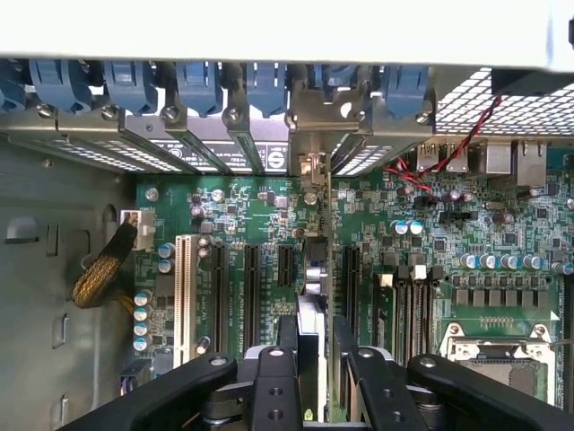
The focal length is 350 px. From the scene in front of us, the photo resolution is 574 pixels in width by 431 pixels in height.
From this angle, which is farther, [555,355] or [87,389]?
[555,355]

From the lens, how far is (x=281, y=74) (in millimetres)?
101

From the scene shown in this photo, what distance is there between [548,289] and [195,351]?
22.7 cm

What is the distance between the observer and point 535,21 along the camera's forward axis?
73 mm

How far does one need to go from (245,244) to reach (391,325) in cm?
10.5

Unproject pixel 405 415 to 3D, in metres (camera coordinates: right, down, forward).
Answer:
(0.025, 0.041, 0.073)

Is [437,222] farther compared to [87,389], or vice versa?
[437,222]

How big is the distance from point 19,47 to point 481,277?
9.67 inches

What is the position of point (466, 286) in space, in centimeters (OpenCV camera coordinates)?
(11.5, 4.3, 22.3)

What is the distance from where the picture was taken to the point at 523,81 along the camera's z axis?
3.45 inches

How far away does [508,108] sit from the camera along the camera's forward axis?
141mm

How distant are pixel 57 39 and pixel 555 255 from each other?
27.3 centimetres

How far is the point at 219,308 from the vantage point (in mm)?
220

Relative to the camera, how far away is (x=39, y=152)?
0.476 feet

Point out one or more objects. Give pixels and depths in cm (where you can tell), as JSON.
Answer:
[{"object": "motherboard", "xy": [503, 233], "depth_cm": 22.4}, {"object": "gpu", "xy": [313, 295]}]

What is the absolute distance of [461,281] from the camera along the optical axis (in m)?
0.223

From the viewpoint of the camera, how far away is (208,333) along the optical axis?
8.71 inches

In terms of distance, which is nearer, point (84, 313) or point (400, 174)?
point (84, 313)
